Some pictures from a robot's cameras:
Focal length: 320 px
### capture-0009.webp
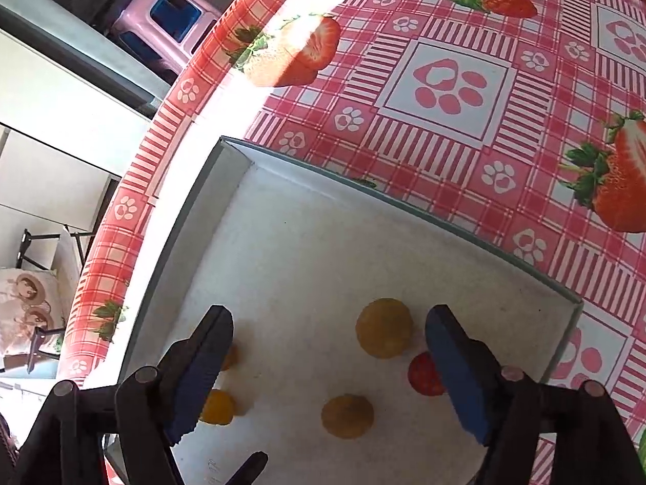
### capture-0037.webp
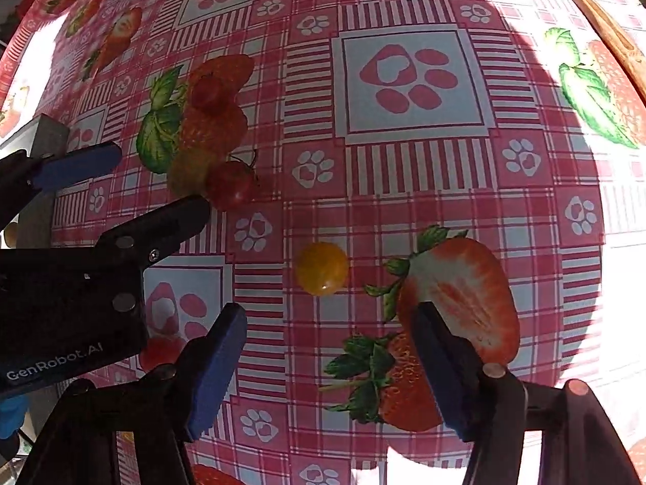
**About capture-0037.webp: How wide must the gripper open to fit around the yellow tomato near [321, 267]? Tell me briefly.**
About 2.3 centimeters across.

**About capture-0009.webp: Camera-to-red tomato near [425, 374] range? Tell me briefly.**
That's 12.5 centimeters.

